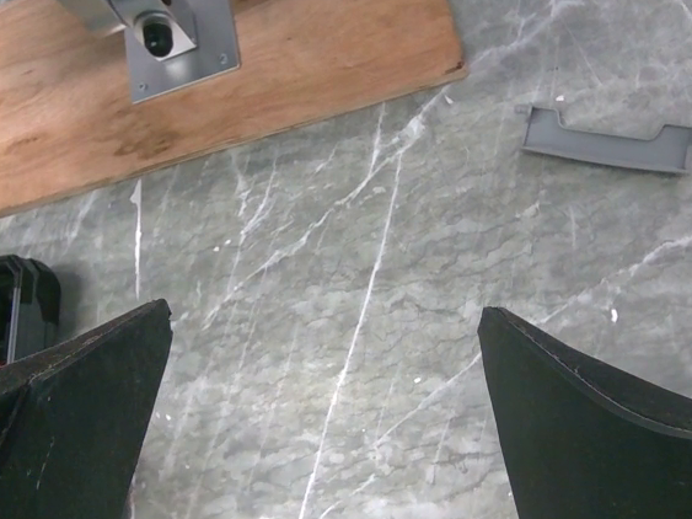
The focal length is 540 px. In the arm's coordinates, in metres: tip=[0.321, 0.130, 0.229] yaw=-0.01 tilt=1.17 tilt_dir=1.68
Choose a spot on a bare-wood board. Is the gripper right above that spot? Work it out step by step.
Bare-wood board: at (328, 31)
Spot straight below the gripper: (427, 366)
Offset right in the picture: about -0.063 m
Offset up in the picture: about 0.258 m
Picture right, in the arm's axes = (cos(yaw), sin(yaw)) = (cos(-0.01), sin(-0.01)) = (1.000, -0.010)
Picture up, in the arm's axes = (-sin(yaw), cos(yaw)) = (0.010, 1.000)
Move = offset right * picture right + offset up * picture up = -0.063 * (1.000, -0.010) + 0.258 * (0.010, 1.000) = (-0.060, 0.259) m
New position = tip + move = (0.321, 0.130) + (-0.060, 0.259) = (0.261, 0.389) m
Length of the move = sqrt((-0.060)^2 + 0.259^2) = 0.266 m
Lined up (within 0.02 m)? 0.266 >= 0.02, so no
